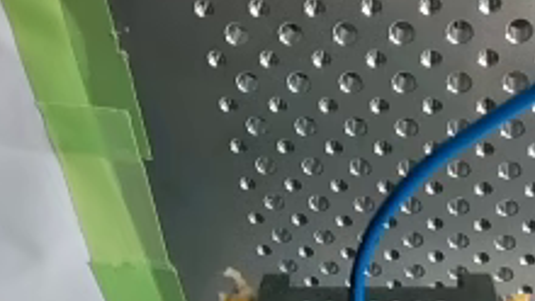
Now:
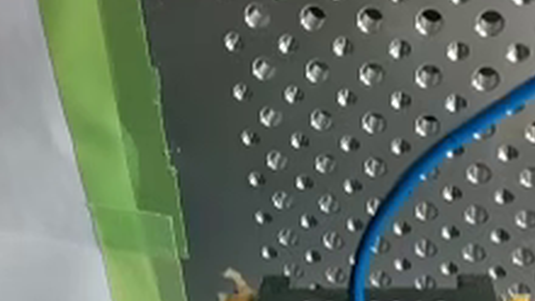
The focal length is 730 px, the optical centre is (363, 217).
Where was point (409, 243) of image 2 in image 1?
[388, 122]
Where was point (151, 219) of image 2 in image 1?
[108, 116]
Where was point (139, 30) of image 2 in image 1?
out of view
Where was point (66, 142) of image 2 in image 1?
[5, 29]
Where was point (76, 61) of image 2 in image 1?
out of view
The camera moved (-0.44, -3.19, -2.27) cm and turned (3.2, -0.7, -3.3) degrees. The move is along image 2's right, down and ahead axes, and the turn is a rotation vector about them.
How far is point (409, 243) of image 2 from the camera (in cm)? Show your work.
In image 1: (388, 122)
Lens distortion: small
With the camera's turn undone = (388, 122) rotated by (-3.2, 0.7, 3.3) degrees = (401, 165)
Shift in y = 165 - 243 = -78 px
Pixels from centre = 165 - 217 = -52 px
Depth = (focal length * move down - pixels from centre * move ahead) / shift = (730 * (-3.19) - (-52) * (-2.27)) / (-78) = (-2328.7 - 118.04) / (-78) = -2446.74 / (-78) = 31.4 cm
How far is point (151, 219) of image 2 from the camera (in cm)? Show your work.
In image 1: (108, 116)
Lens distortion: small
With the camera's turn undone = (108, 116) rotated by (-3.2, 0.7, 3.3) degrees = (125, 144)
Shift in y = 144 - 219 = -75 px
Pixels from centre = 144 - 217 = -73 px
Depth = (focal length * move down - pixels from centre * move ahead) / shift = (730 * (-3.19) - (-73) * (-2.27)) / (-75) = (-2328.7 - 165.71) / (-75) = -2494.41 / (-75) = 33.3 cm
